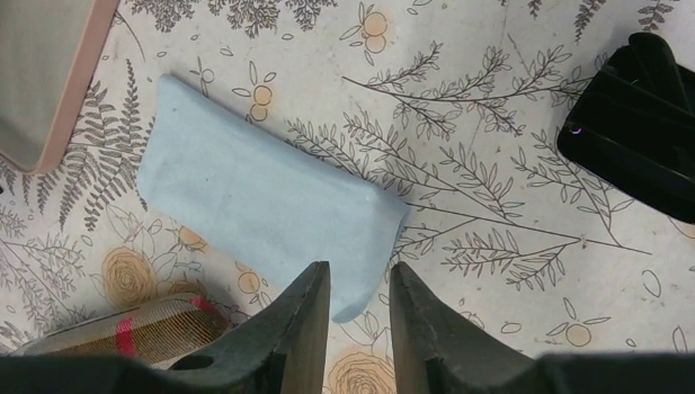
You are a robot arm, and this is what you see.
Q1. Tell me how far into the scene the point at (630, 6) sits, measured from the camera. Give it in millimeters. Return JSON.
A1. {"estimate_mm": 168}

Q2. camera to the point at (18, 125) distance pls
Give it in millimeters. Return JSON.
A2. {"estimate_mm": 291}

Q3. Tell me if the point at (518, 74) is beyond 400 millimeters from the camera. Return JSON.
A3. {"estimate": false}

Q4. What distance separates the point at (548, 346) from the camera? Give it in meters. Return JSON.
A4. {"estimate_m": 0.193}

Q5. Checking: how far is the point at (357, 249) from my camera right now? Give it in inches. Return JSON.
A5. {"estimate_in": 8.6}

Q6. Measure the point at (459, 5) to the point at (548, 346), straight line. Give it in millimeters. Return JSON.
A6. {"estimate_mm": 140}

